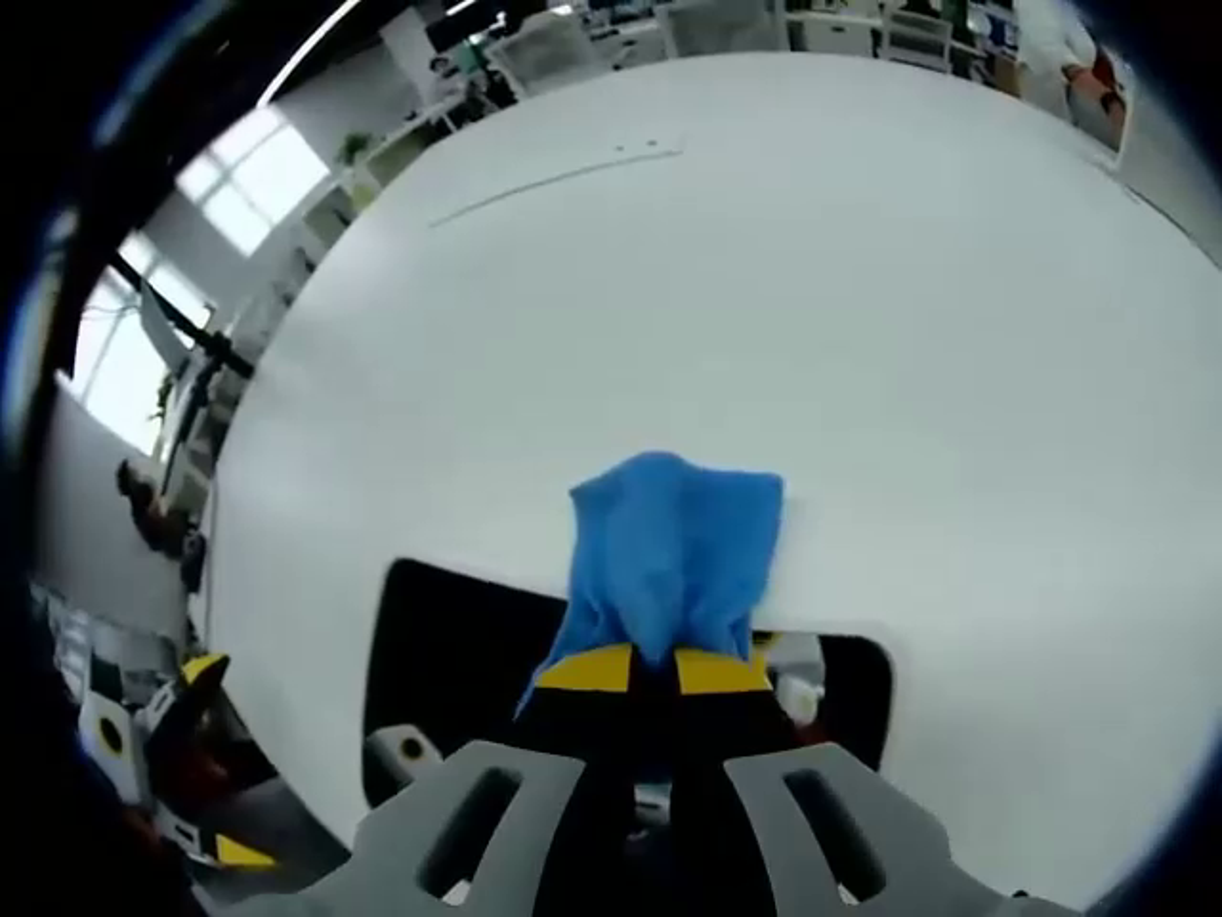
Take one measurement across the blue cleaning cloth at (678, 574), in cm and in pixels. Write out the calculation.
True size ≈ 6.1 cm
Opposite edges: (573, 556), (763, 590)
Apparent size = √((763 − 573)² + (590 − 556)²) = 193 px
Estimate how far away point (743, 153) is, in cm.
25.5
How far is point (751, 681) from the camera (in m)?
0.087
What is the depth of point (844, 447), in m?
0.145
